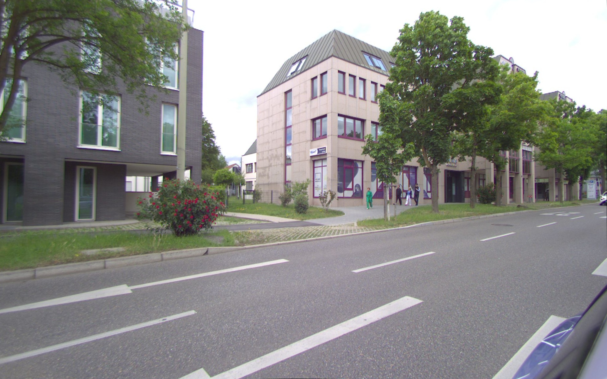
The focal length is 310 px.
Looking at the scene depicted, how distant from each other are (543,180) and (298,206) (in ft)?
138

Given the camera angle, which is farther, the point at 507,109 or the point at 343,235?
the point at 507,109

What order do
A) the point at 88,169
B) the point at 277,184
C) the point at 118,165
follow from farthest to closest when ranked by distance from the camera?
the point at 277,184 > the point at 88,169 > the point at 118,165

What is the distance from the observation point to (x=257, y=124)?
33.3m

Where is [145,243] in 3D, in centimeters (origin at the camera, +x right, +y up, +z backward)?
(-351, -126, -716)

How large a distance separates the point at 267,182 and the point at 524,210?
831 inches

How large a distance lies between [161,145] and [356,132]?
48.7 ft

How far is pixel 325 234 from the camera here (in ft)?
32.9

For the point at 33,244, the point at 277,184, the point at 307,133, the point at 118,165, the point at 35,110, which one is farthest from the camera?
the point at 277,184

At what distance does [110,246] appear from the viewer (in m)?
7.20

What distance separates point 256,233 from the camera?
1041cm

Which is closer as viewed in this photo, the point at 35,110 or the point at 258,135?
the point at 35,110

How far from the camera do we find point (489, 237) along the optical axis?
393 inches

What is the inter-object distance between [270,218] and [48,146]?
10508 millimetres

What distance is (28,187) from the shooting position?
43.8 feet

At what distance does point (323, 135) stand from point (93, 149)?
1545 centimetres

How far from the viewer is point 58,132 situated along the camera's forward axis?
1400cm

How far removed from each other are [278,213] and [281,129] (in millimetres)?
12024

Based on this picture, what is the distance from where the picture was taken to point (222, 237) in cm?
859

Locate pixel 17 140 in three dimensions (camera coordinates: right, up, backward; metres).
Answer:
(-12.03, 1.88, -13.41)

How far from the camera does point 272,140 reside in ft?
101

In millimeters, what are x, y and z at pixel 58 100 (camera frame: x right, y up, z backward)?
(-10773, 3691, -14044)

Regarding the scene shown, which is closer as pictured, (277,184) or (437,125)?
(437,125)
